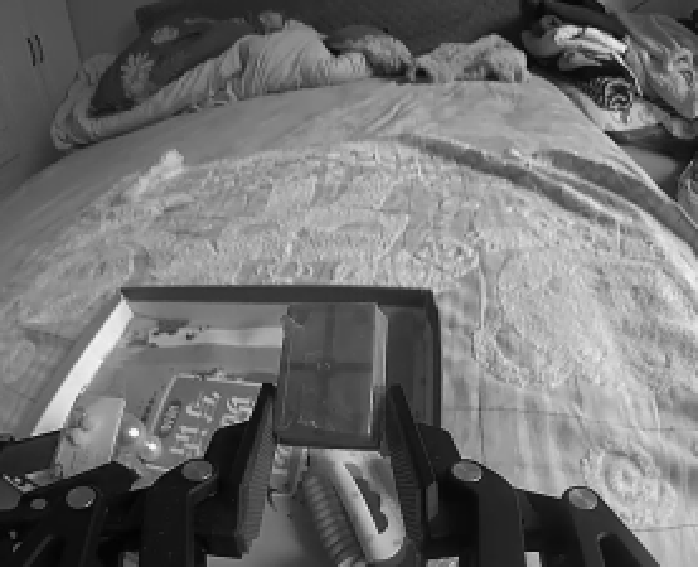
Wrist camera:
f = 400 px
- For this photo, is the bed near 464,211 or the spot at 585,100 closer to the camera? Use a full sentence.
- From the camera's viewpoint, the closer of the bed near 464,211 and the spot at 585,100 is the bed near 464,211.
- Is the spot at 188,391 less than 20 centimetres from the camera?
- No.
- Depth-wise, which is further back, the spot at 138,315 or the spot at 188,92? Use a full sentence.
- Of the spot at 138,315 and the spot at 188,92, the one farther from the camera is the spot at 188,92.
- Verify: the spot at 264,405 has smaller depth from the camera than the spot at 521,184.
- Yes.
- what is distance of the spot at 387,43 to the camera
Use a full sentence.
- The spot at 387,43 appears at a camera distance of 122.9 centimetres.
